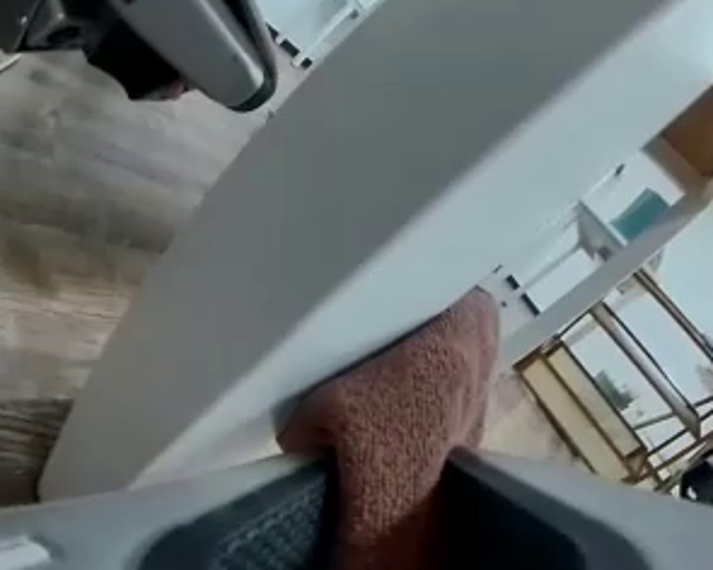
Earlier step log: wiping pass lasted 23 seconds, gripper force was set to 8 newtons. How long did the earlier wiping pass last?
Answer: 23 seconds
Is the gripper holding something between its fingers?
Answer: Yes, it is.
the depth at the reddish-brown cloth located at <412, 394>?
Answer: 9.7 cm
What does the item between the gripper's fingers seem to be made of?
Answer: Fuzzy, towel-like fabric
Does the point at <699, 472> appear deeper in the image than the point at <665, 141>? Write 1 for yes and 0 for no.
Answer: 1
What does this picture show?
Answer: A gripper holds a reddish-brown cloth against a large white surface, with a wood-look surface on the left and furniture in the background on the right.
